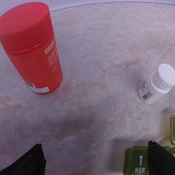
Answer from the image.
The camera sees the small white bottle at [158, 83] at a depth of 13.2 cm.
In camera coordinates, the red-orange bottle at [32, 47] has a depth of 9.6 cm.
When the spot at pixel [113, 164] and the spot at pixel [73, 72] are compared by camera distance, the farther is the spot at pixel [73, 72].
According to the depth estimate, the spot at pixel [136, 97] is 17.6 cm from the camera.
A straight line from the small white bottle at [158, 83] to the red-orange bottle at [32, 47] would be 13.5 cm long.
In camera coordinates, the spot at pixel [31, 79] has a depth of 13.4 cm.
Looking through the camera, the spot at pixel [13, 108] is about 15.9 cm away.
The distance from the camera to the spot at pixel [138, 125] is 15.6 cm.
